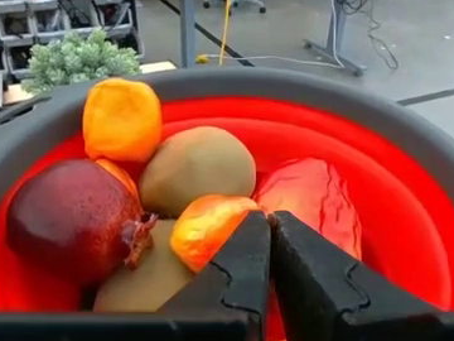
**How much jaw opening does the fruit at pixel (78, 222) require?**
About 5.0 cm

